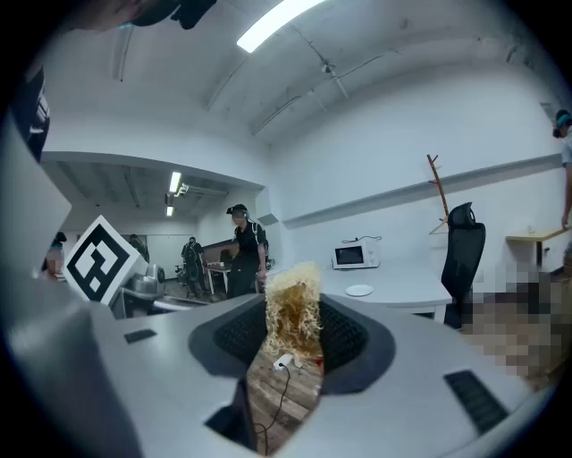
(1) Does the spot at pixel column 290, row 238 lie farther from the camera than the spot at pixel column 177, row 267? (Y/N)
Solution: N
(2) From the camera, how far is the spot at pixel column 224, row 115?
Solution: ~1.72 metres
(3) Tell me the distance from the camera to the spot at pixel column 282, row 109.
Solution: ~1.64 metres
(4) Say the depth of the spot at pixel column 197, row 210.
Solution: ~4.67 metres
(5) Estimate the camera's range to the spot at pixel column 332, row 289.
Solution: ~0.78 metres
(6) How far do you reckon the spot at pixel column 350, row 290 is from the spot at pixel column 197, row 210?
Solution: ~5.69 metres
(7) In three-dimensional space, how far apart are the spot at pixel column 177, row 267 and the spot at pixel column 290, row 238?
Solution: ~4.83 metres
